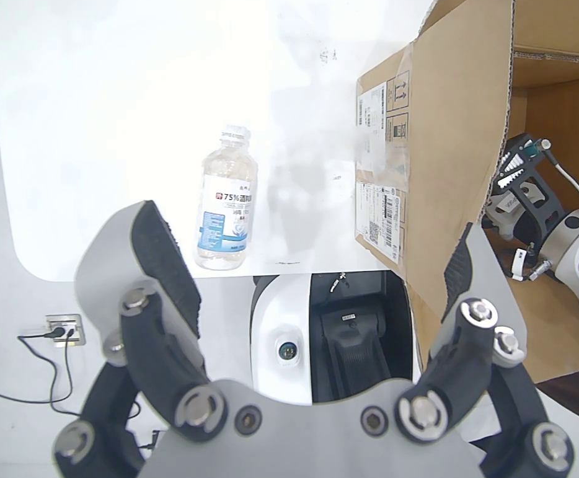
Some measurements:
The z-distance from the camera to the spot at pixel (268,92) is 382mm.
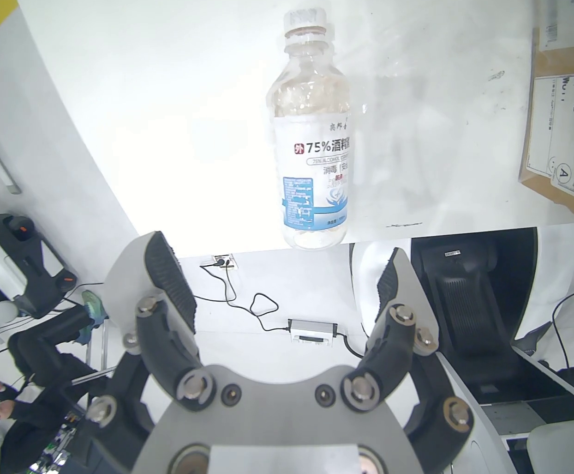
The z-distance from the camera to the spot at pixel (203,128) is 226mm.
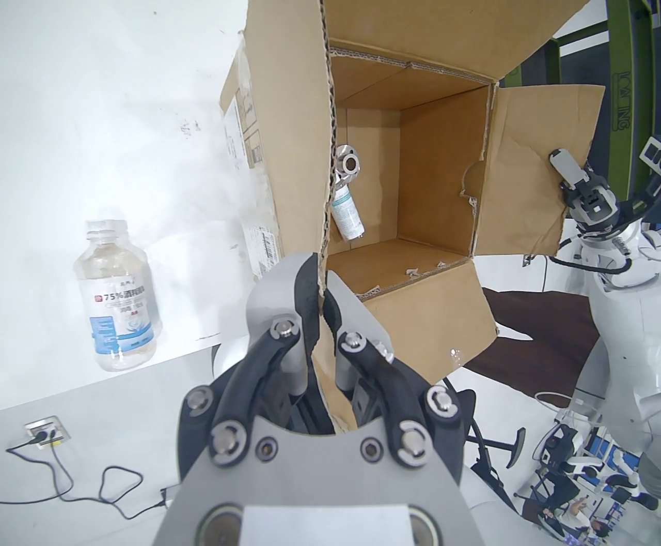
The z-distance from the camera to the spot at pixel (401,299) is 280mm.
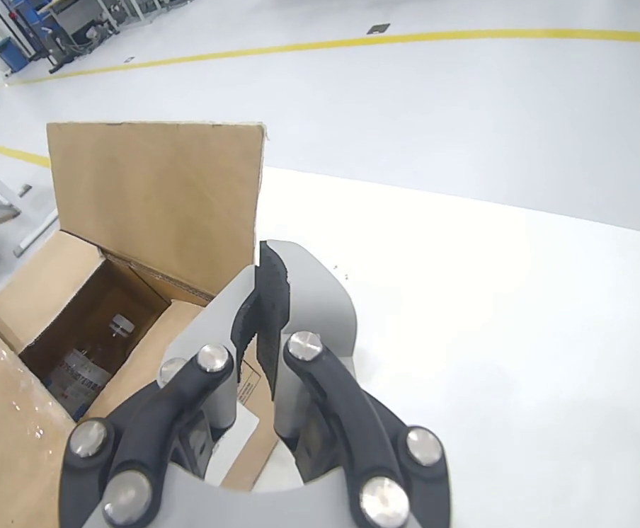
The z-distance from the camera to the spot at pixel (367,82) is 1819mm.
